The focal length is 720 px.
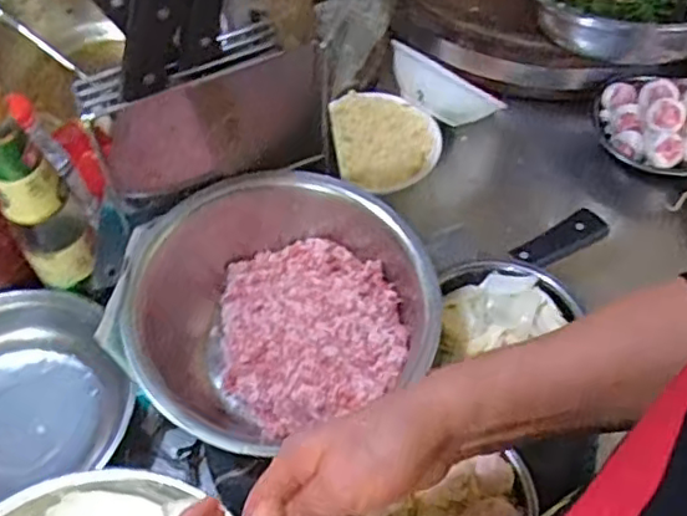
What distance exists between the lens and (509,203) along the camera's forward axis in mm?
784

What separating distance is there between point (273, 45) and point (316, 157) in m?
0.12

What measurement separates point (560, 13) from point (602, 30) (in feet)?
0.15

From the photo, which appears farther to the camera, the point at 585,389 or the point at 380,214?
the point at 380,214

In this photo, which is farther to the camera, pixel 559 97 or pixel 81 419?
pixel 559 97

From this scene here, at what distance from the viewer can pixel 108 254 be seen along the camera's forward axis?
0.61m

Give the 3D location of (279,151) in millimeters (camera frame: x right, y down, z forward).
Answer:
(-52, -87, 585)

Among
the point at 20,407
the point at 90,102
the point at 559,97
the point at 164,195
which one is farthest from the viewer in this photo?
the point at 559,97

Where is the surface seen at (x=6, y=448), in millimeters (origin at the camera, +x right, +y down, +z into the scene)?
(-291, 165, 617)

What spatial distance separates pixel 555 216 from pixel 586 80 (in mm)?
168

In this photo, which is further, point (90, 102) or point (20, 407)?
point (20, 407)

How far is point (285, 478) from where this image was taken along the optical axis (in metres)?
0.37

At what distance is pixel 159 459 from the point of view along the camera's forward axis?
0.60 meters

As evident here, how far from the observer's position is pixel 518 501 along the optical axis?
51.3 cm

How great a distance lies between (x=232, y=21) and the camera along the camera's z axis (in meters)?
0.48

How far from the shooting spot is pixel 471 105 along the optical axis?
2.583 feet

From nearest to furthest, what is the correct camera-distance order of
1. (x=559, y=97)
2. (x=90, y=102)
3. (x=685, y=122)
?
(x=90, y=102), (x=685, y=122), (x=559, y=97)

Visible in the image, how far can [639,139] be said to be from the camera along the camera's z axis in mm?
770

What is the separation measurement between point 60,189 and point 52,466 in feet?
0.78

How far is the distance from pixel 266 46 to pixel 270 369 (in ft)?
0.82

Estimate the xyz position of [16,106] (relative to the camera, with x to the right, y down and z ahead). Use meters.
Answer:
(-0.290, -0.135, 0.632)

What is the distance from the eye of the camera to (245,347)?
1.954ft

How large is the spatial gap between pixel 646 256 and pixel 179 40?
1.736 ft
